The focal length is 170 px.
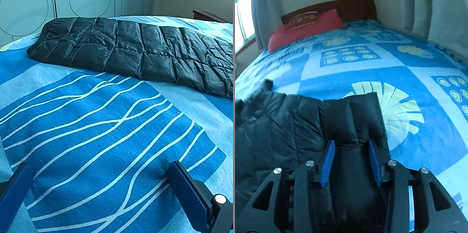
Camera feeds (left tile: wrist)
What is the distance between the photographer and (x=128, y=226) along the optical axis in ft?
0.25

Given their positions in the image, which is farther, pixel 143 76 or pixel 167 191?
pixel 143 76

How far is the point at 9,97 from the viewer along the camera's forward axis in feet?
0.45

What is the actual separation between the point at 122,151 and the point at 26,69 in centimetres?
14.6

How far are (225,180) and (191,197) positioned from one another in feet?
0.16

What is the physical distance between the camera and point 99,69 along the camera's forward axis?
0.16 m

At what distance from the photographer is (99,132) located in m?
0.12

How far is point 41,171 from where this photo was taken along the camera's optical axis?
95 mm

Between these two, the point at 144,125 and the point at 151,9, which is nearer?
the point at 144,125

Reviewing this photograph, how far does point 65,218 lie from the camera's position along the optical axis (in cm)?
7.7

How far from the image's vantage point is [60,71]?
6.53 inches

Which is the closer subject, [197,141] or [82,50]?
[197,141]

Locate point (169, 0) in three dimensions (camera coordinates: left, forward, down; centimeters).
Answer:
(-72.8, 166.5, -148.0)

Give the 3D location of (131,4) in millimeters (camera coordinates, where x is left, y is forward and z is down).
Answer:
(-222, 1717, -1396)

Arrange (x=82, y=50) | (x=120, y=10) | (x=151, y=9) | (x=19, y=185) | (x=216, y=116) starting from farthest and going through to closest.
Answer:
1. (x=151, y=9)
2. (x=120, y=10)
3. (x=82, y=50)
4. (x=216, y=116)
5. (x=19, y=185)

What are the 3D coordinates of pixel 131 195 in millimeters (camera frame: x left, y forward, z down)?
(-10, 90, 47)

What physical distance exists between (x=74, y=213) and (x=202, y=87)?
0.16m

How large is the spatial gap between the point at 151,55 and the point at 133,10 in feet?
6.83

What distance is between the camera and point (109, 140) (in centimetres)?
11.4

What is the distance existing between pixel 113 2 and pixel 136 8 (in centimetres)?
37.6

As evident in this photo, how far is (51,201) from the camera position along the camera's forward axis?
82 mm

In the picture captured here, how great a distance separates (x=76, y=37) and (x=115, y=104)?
12.1 cm

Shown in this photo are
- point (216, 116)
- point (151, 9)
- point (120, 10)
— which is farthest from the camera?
point (151, 9)
